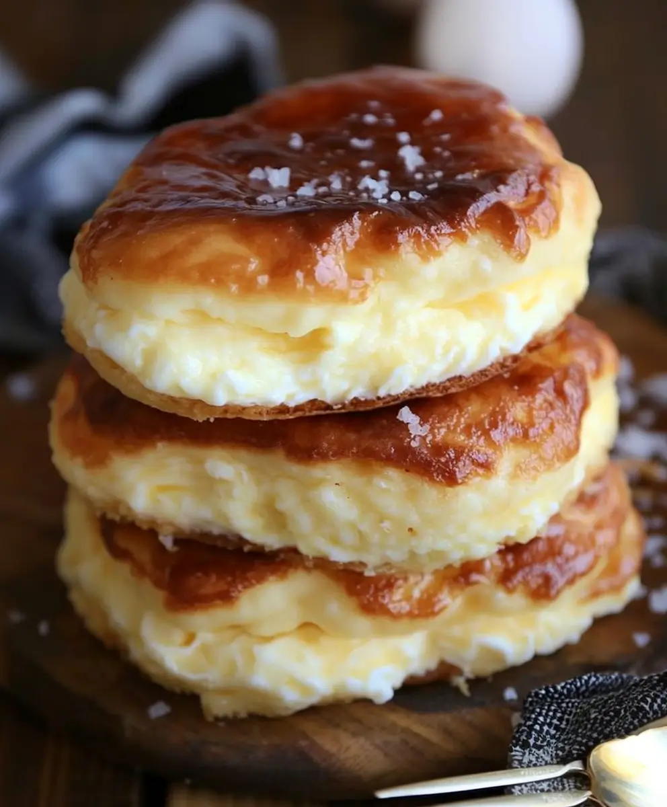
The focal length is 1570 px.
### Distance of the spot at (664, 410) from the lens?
38.9 centimetres

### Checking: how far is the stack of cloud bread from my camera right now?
28.2 centimetres

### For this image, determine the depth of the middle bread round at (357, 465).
28.6 centimetres

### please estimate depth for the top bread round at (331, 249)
27.4 centimetres

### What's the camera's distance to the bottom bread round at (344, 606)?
29.9 centimetres

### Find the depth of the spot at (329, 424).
28.8 centimetres

